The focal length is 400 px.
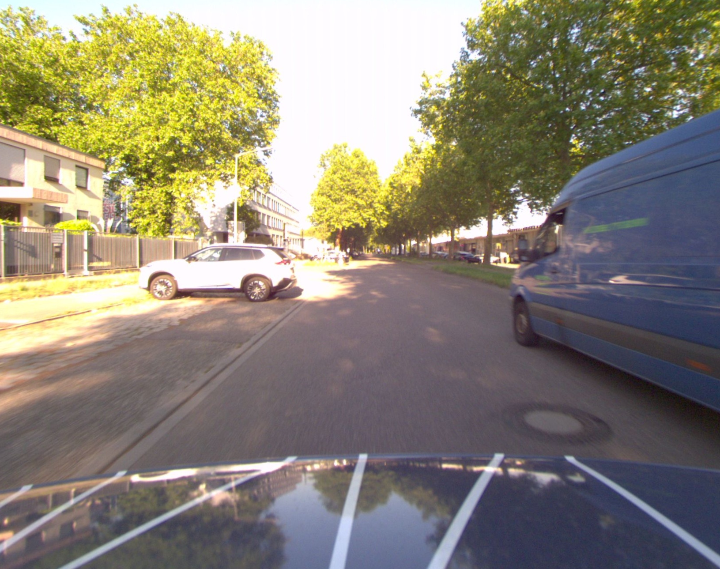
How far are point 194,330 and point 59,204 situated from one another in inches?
702

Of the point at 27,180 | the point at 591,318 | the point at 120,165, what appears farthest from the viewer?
the point at 120,165

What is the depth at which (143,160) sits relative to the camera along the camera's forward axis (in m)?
31.1

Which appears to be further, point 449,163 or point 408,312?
point 449,163

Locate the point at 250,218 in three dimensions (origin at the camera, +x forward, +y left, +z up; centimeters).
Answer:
(4363, 1200, 728)

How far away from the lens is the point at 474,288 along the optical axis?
2086 cm

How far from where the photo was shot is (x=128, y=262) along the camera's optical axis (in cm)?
2172

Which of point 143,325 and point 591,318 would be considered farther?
point 143,325

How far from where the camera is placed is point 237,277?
11.7 m

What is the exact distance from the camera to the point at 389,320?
10640mm

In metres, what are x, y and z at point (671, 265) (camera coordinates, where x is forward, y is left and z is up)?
(3.16, -2.47, 0.15)

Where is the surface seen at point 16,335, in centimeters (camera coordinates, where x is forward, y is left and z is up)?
(743, 622, -90)

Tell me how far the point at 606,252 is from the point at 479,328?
591 cm

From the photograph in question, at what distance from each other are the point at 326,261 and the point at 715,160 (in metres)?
41.4

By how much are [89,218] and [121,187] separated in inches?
150

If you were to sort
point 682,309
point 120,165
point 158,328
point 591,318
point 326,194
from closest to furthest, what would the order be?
point 682,309 → point 591,318 → point 158,328 → point 120,165 → point 326,194

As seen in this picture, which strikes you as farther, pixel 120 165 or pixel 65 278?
pixel 120 165

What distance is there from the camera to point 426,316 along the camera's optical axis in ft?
36.7

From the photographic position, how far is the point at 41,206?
71.3 feet

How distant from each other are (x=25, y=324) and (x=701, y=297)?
1061cm

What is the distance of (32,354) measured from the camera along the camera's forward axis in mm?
6455

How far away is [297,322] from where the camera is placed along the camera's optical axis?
9.52 m

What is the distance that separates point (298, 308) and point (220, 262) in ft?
8.74
